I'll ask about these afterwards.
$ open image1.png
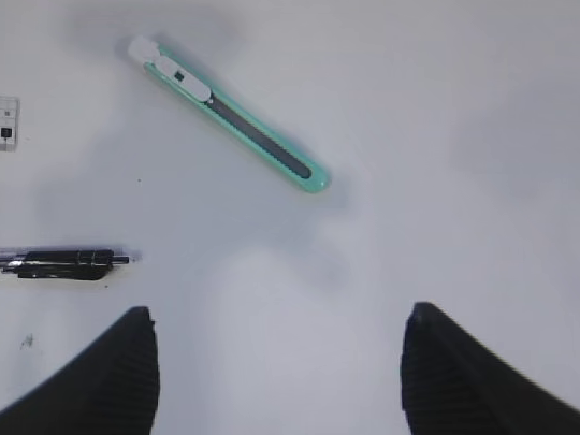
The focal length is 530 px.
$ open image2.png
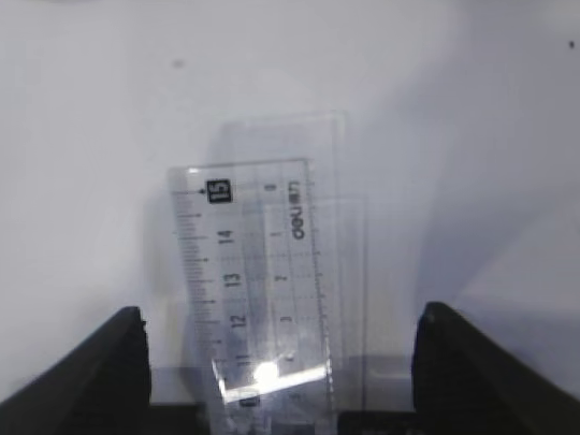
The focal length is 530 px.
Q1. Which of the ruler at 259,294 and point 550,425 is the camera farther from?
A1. Between point 550,425 and the ruler at 259,294, the one that lies farther from the camera is the ruler at 259,294.

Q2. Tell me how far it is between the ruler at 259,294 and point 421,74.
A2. Between the ruler at 259,294 and point 421,74, the distance is 6 centimeters.

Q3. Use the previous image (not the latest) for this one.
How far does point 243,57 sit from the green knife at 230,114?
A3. The estimated distance from point 243,57 to the green knife at 230,114 is 4 centimeters.

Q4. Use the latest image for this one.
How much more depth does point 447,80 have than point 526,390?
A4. The depth of point 447,80 exceeds that of point 526,390 by 3 centimeters.

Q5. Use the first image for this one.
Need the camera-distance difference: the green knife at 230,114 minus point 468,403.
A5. Behind point 468,403, at a greater camera distance, sits the green knife at 230,114, by 20 centimeters.

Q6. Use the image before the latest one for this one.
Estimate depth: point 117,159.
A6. The picture puts point 117,159 at a depth of 29 centimeters.

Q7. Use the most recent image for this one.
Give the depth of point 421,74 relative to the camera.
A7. Along the camera's viewing axis, point 421,74 is 12 centimeters out.

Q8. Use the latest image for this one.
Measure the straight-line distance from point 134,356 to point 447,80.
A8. The straight-line distance between point 134,356 and point 447,80 is 9 centimeters.

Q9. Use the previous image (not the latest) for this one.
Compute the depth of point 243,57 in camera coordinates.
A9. From where the picture was taken, point 243,57 is about 29 centimeters away.

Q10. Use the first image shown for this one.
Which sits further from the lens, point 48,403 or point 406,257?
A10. Of point 406,257 and point 48,403, the one sitting further away is point 406,257.

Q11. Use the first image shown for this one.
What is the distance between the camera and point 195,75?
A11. From where the picture was taken, point 195,75 is about 29 centimeters away.

